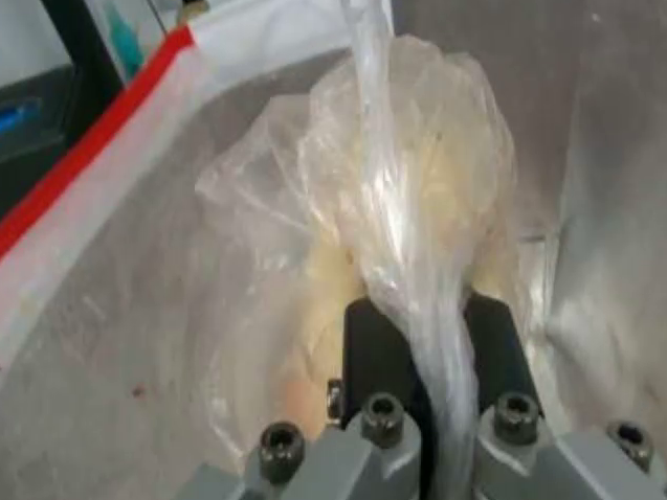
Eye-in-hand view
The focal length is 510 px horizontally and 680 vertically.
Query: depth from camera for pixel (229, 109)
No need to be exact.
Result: 0.24 m
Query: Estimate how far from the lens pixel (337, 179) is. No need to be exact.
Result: 0.13 m
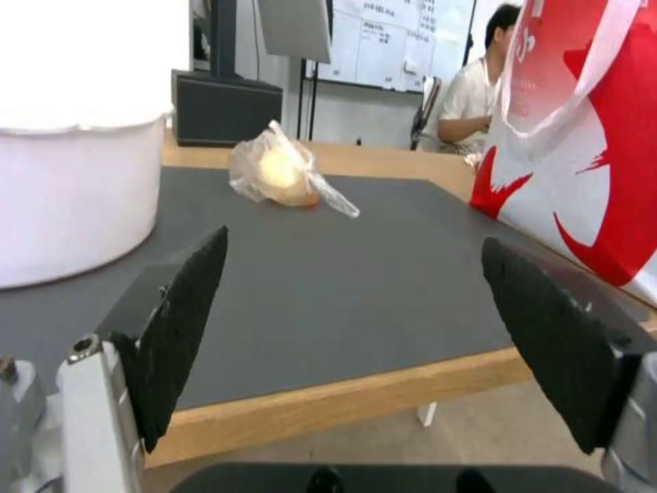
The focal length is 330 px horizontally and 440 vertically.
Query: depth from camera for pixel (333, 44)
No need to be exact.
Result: 2.83 m
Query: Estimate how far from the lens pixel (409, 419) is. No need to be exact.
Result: 1.29 m
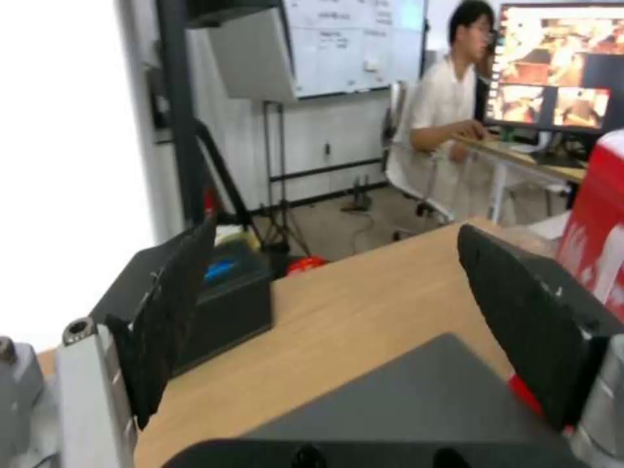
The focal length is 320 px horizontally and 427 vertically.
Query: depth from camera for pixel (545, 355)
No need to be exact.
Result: 0.09 m
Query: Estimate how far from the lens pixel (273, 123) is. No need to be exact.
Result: 2.93 m
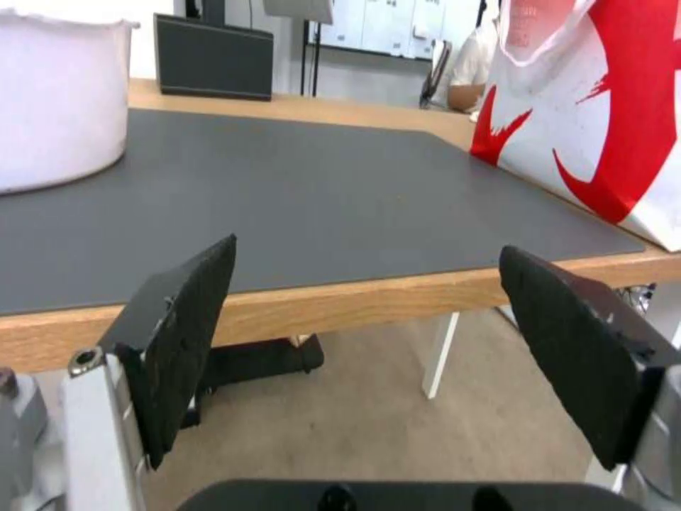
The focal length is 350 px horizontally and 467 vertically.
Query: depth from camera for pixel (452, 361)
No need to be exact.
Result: 1.48 m
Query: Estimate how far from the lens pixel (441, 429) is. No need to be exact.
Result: 1.20 m
